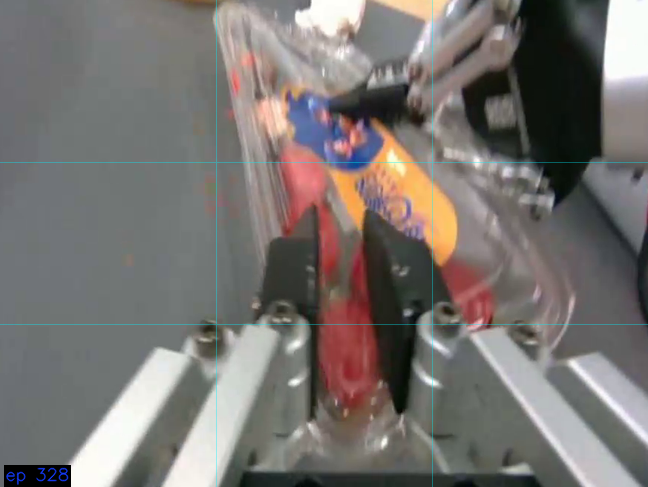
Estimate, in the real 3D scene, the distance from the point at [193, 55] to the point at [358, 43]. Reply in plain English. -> Straight-line distance, the point at [193, 55] to the point at [358, 43]: 6.1 inches.
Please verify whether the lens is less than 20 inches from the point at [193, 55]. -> yep
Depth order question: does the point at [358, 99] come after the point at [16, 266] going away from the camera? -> yep
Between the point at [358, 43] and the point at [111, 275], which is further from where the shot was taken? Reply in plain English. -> Out of the point at [111, 275] and the point at [358, 43], the one further from the camera is the point at [358, 43].
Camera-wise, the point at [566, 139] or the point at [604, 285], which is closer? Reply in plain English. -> From the camera's viewpoint, the closer of the point at [566, 139] and the point at [604, 285] is the point at [566, 139].
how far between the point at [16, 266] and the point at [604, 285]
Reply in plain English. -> The 3D distance between the point at [16, 266] and the point at [604, 285] comes to 13.0 inches.
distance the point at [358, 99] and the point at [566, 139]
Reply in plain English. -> Going straight from the point at [358, 99] to the point at [566, 139] covers 3.5 inches.
